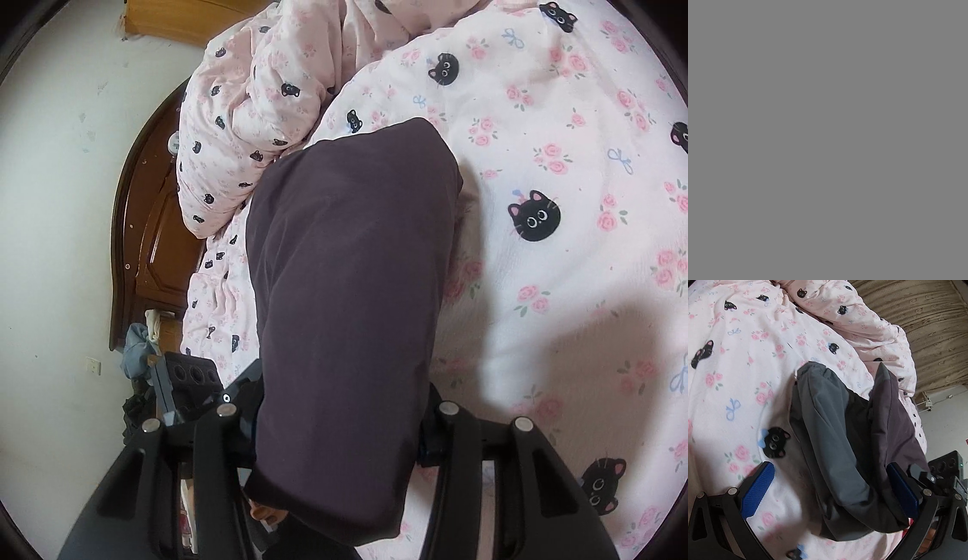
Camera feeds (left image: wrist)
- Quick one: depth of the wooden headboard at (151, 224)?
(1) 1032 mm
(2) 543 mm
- (1) 1032 mm
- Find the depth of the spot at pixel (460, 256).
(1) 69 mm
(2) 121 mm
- (2) 121 mm
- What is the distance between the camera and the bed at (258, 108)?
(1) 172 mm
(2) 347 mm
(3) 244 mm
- (2) 347 mm
